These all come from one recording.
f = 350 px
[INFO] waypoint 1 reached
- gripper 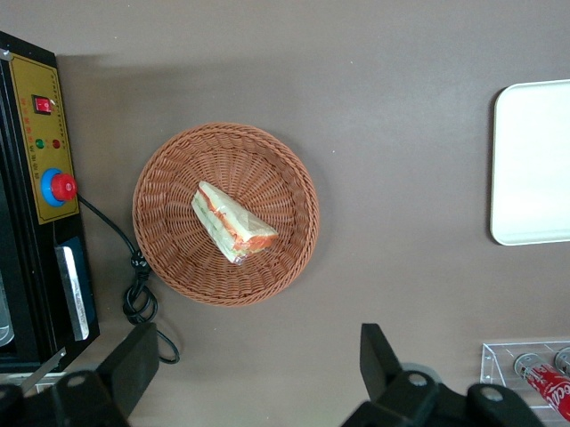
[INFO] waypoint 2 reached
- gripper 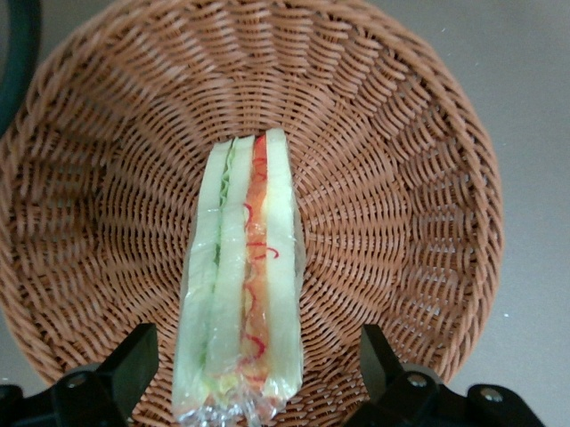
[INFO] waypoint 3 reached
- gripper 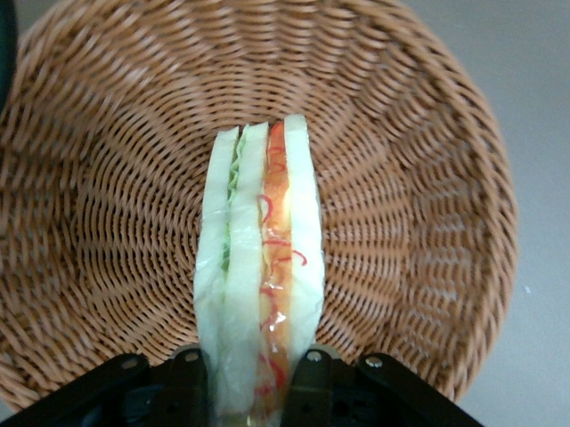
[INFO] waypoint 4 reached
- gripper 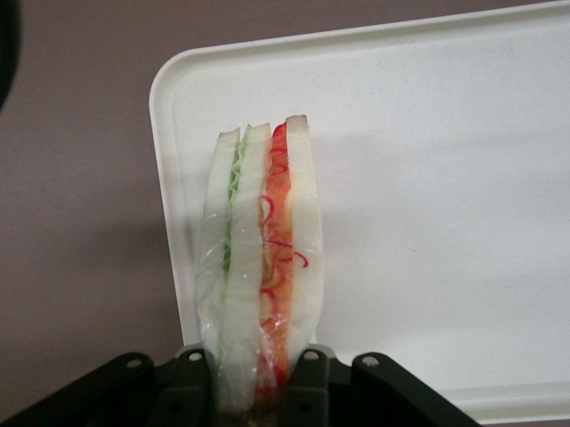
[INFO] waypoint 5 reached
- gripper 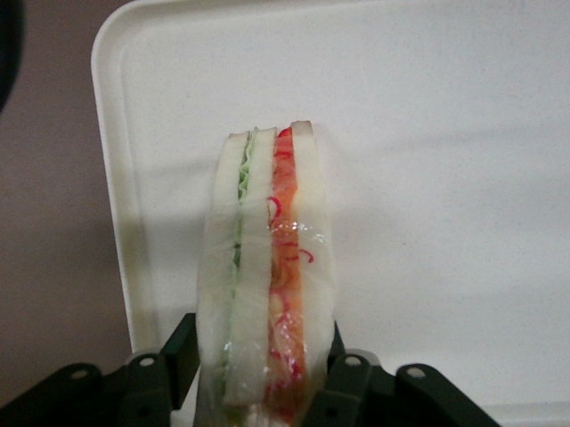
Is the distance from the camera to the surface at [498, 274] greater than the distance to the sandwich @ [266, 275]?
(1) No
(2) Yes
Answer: (2)
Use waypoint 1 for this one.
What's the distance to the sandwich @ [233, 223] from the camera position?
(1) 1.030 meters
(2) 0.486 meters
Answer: (2)
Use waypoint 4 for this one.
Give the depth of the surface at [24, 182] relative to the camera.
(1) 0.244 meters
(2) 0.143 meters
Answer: (1)
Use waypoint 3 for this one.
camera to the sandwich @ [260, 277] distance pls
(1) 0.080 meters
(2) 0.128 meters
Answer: (2)
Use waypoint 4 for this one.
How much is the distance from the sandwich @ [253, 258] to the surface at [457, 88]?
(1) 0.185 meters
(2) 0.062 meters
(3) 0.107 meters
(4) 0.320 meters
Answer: (1)
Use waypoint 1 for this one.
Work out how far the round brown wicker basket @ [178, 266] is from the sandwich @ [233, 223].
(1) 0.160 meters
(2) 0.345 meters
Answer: (1)
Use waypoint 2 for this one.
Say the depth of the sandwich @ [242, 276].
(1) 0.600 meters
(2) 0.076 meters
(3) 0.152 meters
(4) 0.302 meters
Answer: (3)
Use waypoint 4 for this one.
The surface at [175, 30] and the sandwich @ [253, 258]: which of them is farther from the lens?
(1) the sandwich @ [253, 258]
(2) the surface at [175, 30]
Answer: (2)
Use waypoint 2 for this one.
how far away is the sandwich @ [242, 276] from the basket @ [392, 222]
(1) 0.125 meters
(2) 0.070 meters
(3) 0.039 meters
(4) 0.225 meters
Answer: (1)
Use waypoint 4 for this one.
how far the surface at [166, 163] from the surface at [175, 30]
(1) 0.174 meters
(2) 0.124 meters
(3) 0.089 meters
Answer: (3)
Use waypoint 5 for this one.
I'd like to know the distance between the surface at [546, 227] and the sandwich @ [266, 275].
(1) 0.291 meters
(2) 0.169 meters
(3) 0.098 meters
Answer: (2)
